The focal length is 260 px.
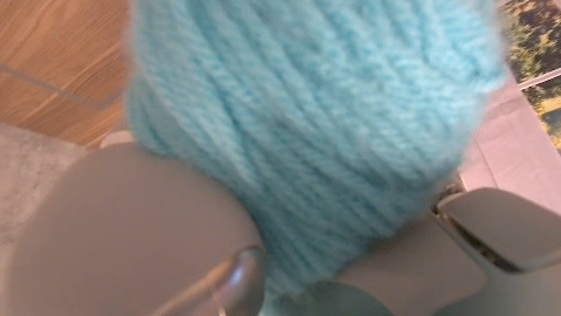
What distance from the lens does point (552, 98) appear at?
41.1 cm

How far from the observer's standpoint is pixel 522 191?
394 millimetres

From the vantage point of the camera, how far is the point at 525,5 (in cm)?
48.7

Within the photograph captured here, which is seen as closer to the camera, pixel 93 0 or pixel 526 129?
pixel 526 129

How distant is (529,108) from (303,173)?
1.920ft

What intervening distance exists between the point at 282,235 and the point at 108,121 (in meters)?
0.958

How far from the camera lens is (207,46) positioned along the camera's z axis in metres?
0.066

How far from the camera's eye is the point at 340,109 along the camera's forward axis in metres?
0.061

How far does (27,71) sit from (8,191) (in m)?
0.312

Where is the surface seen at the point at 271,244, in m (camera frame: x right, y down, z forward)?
(-0.002, 0.022, 0.071)

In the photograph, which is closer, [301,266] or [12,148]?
[301,266]

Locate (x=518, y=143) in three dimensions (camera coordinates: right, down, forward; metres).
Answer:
(0.429, -0.025, 0.418)

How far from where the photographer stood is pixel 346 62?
0.197ft

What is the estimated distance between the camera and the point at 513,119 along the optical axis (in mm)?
434

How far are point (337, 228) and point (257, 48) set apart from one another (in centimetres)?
4.5

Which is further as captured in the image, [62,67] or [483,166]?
[62,67]

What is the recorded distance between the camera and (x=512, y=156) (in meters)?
0.417
